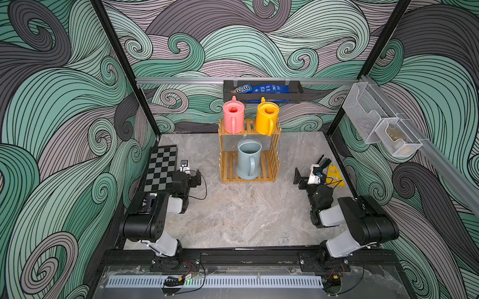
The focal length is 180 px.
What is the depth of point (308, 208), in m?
0.90
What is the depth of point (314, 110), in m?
1.15
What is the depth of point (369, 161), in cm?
92.4
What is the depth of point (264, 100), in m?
0.85
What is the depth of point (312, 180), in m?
0.78
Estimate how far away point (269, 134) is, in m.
0.79
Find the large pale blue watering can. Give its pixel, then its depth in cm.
(249, 151), 84.6 cm
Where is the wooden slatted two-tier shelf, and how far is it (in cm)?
(270, 162), 105.5 cm
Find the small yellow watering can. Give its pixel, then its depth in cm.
(267, 112), 75.9 cm
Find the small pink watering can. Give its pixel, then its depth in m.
(233, 111), 0.766 m
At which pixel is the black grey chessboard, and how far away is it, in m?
(163, 158), 1.054 m
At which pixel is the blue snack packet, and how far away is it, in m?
(284, 88), 0.940 m
